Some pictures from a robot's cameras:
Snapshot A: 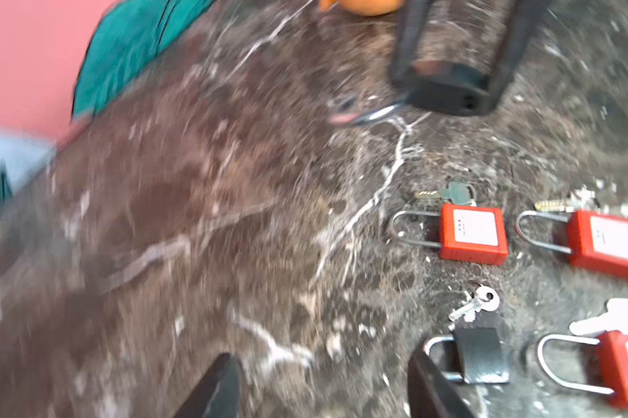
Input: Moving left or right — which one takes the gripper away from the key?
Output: Left
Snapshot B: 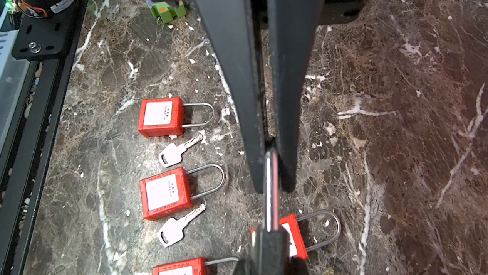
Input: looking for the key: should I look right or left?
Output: Left
